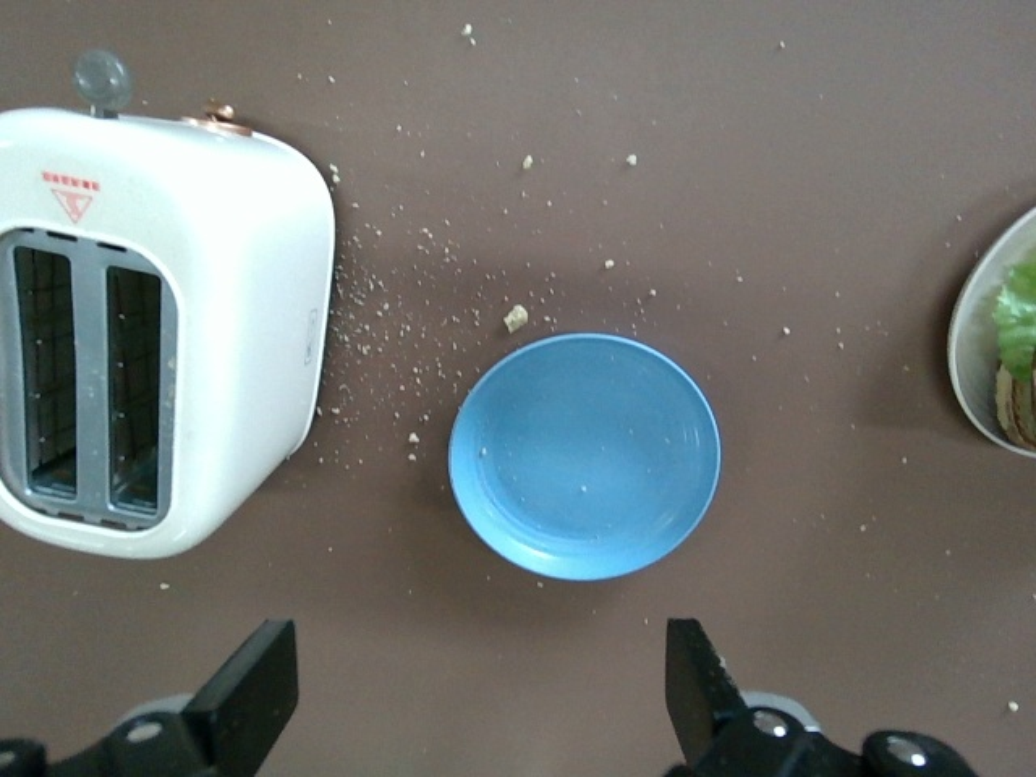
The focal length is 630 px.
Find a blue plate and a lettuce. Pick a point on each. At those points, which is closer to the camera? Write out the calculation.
Blue plate: at (585, 444), depth ≈ 47.3 cm
Lettuce: at (1009, 332), depth ≈ 41.3 cm
Depths: 41.3 < 47.3
Closer to the camera: lettuce
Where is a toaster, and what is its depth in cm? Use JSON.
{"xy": [167, 246], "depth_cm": 27.5}
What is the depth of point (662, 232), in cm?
42.6
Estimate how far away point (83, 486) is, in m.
0.320
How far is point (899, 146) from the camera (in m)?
0.404
